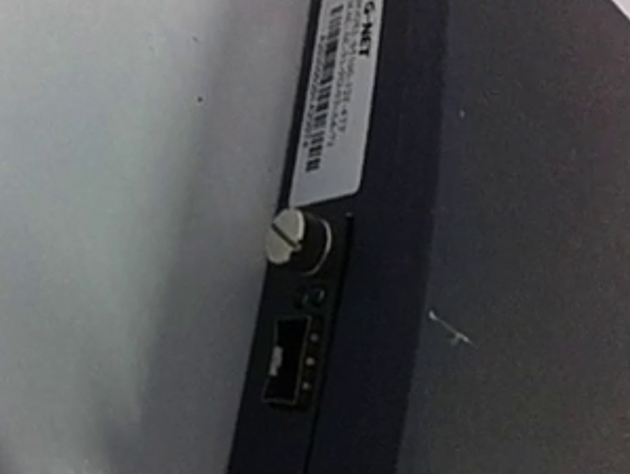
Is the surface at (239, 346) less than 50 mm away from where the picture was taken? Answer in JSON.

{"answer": false}

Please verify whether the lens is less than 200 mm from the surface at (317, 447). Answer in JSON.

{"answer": true}

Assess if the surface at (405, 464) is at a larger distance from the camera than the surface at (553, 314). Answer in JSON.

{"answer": false}

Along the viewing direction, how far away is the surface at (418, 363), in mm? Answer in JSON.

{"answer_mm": 99}

